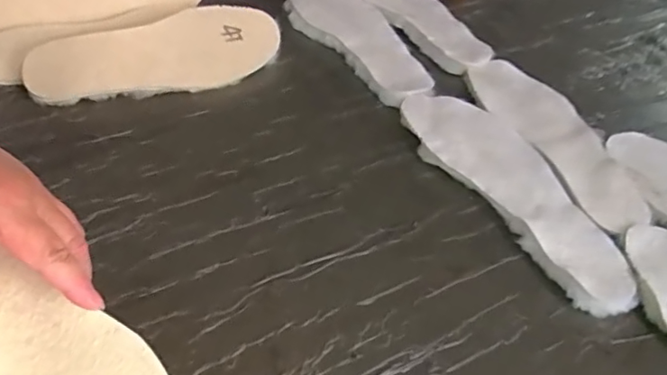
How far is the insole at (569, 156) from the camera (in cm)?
55.7
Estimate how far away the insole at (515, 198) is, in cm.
50.5
